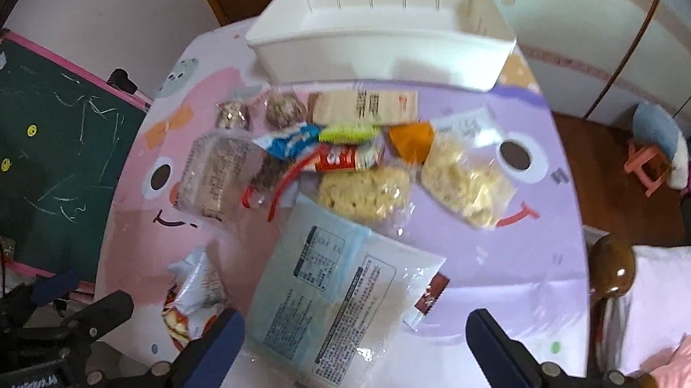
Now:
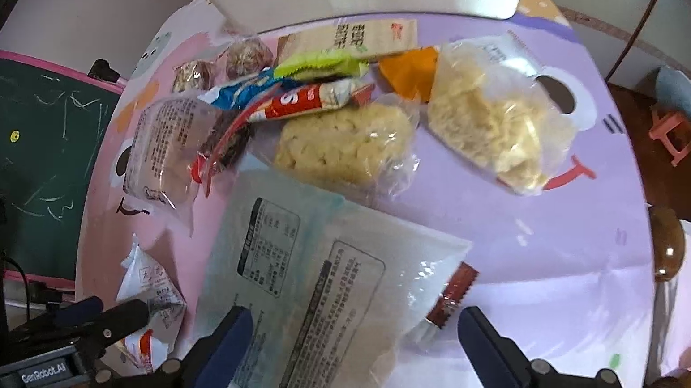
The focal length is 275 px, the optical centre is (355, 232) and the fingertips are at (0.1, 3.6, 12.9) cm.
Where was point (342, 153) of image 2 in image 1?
[366, 200]
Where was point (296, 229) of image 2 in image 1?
[341, 247]
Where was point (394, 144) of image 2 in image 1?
[399, 196]
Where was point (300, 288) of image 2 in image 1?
[341, 284]
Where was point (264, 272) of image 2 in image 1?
[315, 274]
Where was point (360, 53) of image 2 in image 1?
[376, 122]
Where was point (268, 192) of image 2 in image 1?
[320, 222]
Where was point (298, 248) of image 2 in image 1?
[342, 259]
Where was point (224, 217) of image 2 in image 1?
[282, 236]
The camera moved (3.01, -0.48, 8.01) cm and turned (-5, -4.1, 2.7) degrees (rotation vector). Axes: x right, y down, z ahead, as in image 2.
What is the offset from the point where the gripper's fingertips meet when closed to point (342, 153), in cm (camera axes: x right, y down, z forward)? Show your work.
Same point in image 1: (366, 200)
Lens distortion: small
With the camera's turn undone = (366, 200) rotated by (5, 4.1, -2.7) degrees = (384, 174)
Parallax in x = 384 − 342 = 42 px
Pixels from centre = 384 − 355 = 29 px
Depth = (focal length × move right − pixels from centre × move ahead) / parallax = (275 × 3.01 − 29 × 8.01) / 42 = (827.75 − 232.29) / 42 = 595.46 / 42 = 14.2 cm
Right of the camera = (x − centre x) × depth / focal length = (342 − 355) × 14.2 / 275 = -0.7 cm
Down from the camera = (y − centre y) × depth / focal length = (153 − 232) × 14.2 / 275 = -4.1 cm
Offset = (right, down, depth) − fingertips = (-0.7, -4.1, 14.2) − (0.1, 3.6, 12.9) = (-0.8, -7.7, 1.3) cm
Between the fingers? no
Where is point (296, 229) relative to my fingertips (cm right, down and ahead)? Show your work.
Same point in image 1: (341, 247)
Lens distortion: small
With the camera's turn undone = (341, 247) rotated by (5, 4.1, -2.7) degrees = (361, 223)
Parallax in x = 361 − 296 = 65 px
Pixels from centre = 361 − 355 = 6 px
Depth = (focal length × move right − pixels from centre × move ahead) / parallax = (275 × 3.01 − 6 × 8.01) / 65 = (827.75 − 48.06) / 65 = 779.69 / 65 = 12.0 cm
Right of the camera = (x − centre x) × depth / focal length = (296 − 355) × 12.0 / 275 = -2.6 cm
Down from the camera = (y − centre y) × depth / focal length = (229 − 232) × 12.0 / 275 = -0.1 cm
Offset = (right, down, depth) − fingertips = (-2.6, -0.1, 12.0) − (0.1, 3.6, 12.9) = (-2.7, -3.7, -0.9) cm
Between the fingers? no
